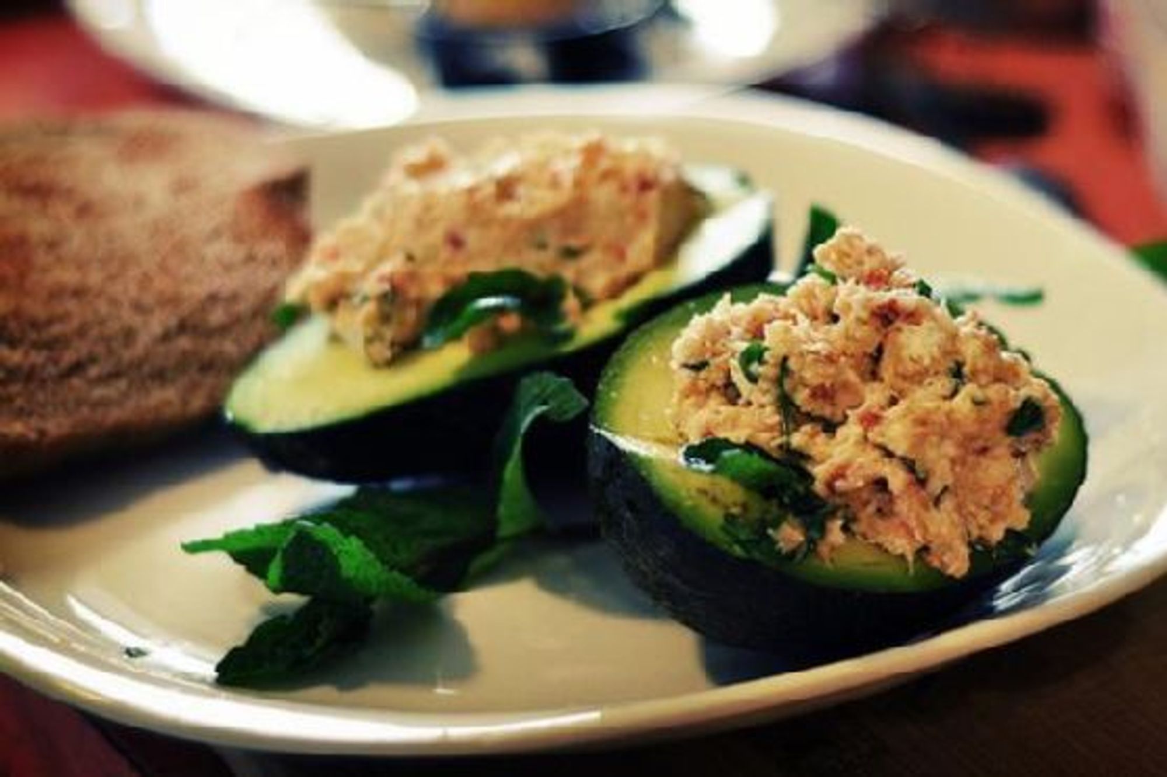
Say the depth of the avocado half seen at (462, 385).
roughly 415 millimetres
I want to know how far the spot at (824, 484) is from the camera.
roughly 351 millimetres
Please tell me the depth of the spot at (502, 345) as seen from the camera.
roughly 419 millimetres
